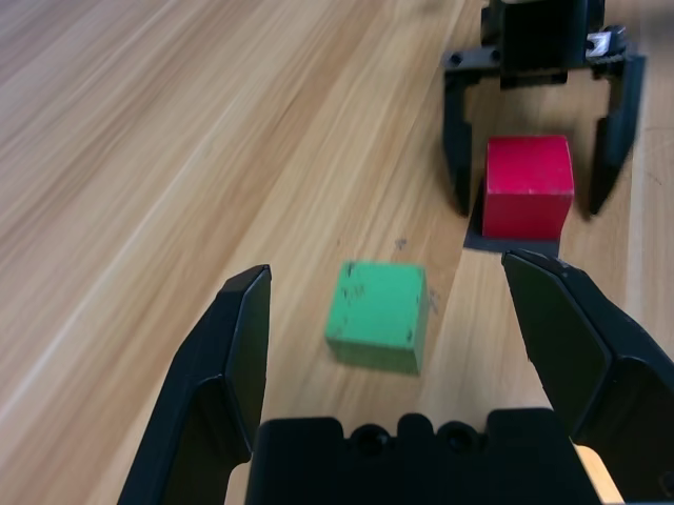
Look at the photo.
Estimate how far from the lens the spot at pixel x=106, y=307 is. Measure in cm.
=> 26.5
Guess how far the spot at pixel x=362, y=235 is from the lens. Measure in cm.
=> 25.5
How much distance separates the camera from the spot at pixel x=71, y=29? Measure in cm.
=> 52.3
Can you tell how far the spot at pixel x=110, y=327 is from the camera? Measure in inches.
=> 10.1
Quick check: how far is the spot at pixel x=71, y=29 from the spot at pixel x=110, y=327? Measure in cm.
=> 46.7
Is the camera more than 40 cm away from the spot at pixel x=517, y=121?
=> no
